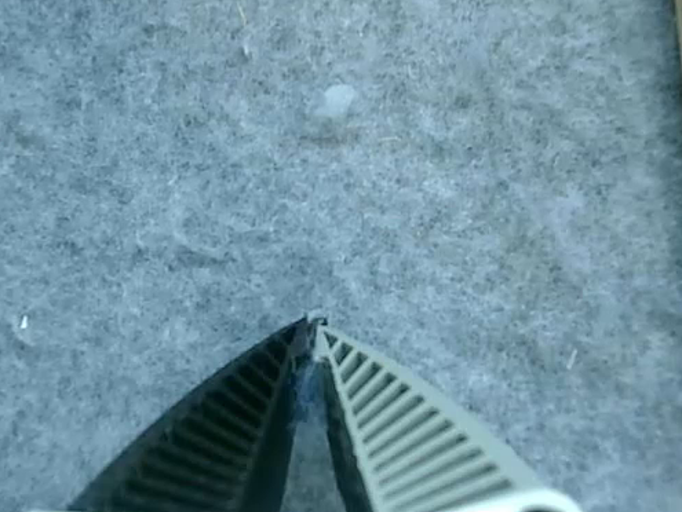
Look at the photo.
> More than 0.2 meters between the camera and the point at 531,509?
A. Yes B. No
B
